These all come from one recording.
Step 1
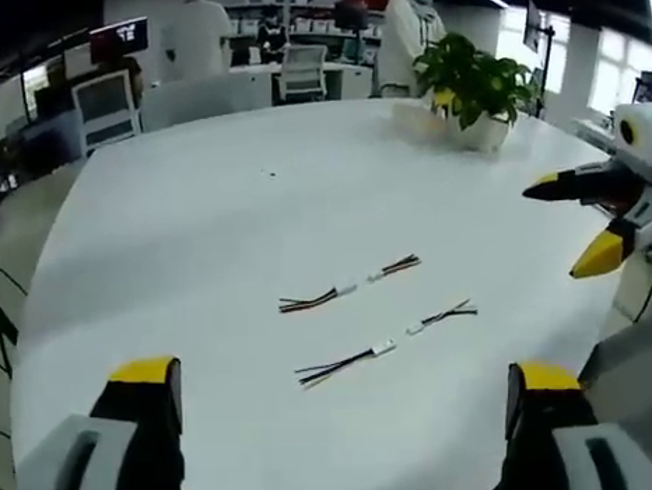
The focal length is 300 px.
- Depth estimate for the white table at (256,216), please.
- 45.9 centimetres
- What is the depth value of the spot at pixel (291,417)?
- 22.2 centimetres
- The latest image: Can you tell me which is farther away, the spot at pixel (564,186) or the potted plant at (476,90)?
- the potted plant at (476,90)
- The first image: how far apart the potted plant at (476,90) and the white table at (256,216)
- 61.9 centimetres
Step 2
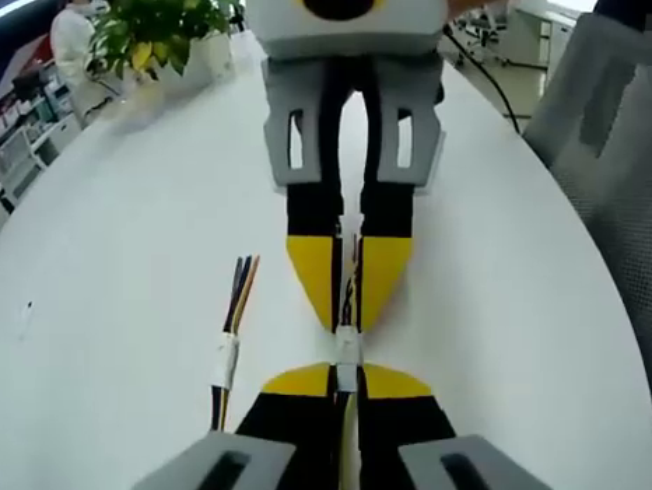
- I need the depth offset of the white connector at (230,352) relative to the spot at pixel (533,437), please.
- 6.1 centimetres
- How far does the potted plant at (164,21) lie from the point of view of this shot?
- 39.7 centimetres
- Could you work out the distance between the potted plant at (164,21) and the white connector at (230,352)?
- 61.7 centimetres
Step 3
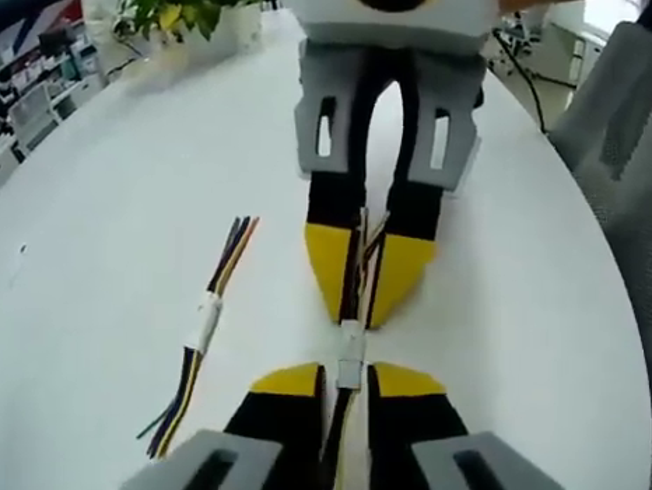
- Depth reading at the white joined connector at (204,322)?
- 14.3 centimetres
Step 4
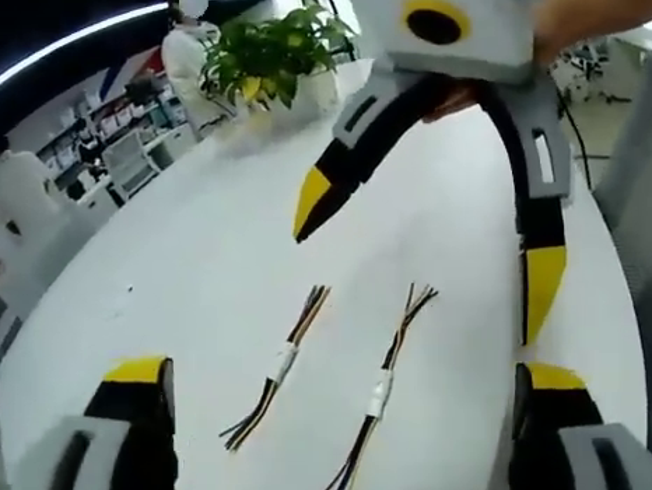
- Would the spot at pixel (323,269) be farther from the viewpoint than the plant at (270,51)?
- nope
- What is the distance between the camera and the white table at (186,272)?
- 36.5 centimetres
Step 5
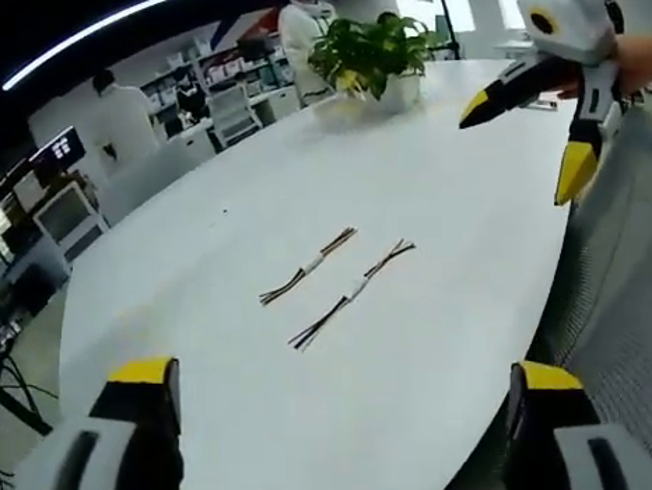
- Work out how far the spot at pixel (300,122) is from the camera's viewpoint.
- 111.3 centimetres
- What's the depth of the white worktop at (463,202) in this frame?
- 37.9 centimetres
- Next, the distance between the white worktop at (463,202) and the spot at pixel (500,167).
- 12.2 centimetres
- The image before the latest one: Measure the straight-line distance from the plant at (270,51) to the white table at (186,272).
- 50.4 centimetres
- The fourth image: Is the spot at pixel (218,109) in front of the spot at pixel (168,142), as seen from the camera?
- yep
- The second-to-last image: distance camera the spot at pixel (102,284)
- 45.3 centimetres
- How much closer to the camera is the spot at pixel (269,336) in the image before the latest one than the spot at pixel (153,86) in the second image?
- 25.3 centimetres
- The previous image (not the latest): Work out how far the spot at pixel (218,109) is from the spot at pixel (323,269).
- 136.5 centimetres
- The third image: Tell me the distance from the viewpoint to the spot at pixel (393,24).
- 8.0 centimetres
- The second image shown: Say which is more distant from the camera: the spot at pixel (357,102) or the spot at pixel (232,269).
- the spot at pixel (357,102)
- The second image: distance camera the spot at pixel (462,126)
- 28.1 centimetres
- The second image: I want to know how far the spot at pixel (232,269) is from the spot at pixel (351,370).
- 12.2 centimetres
